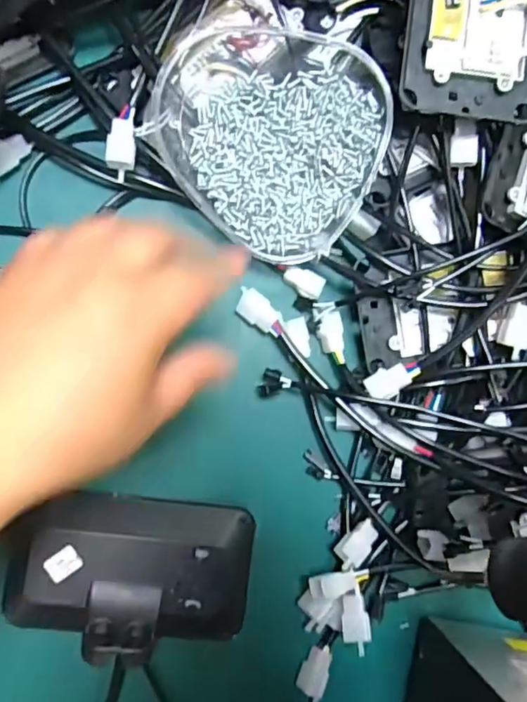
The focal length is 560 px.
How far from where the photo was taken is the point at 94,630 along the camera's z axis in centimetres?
34.7

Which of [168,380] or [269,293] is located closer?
[168,380]

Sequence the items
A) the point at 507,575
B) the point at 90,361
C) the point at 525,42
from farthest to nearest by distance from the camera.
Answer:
the point at 525,42 → the point at 507,575 → the point at 90,361

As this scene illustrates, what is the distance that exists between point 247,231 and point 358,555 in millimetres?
235

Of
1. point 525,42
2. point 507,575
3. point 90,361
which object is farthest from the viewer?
point 525,42

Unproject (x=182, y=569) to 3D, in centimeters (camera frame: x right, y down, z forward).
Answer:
(-5.4, 14.6, 37.5)

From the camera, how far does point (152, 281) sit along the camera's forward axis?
0.717ft

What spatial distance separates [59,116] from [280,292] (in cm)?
19.8

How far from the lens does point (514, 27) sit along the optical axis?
1.136 ft

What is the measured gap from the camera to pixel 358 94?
0.368m

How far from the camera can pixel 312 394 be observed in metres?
0.403

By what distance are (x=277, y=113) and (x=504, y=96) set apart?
142 mm

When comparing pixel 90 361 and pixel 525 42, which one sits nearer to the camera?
pixel 90 361

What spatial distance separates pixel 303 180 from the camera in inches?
14.82

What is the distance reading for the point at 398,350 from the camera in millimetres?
397

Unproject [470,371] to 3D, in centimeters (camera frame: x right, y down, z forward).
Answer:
(14.6, 1.5, 39.7)

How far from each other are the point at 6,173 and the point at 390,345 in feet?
0.953

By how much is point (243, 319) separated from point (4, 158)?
0.195m

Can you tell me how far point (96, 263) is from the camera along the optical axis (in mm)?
212

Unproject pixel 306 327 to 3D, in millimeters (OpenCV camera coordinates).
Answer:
(31, -17, 406)

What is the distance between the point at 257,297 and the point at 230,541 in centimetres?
17.0

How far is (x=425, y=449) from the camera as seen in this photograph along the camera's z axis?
1.251 feet

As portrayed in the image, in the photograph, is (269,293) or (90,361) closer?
(90,361)
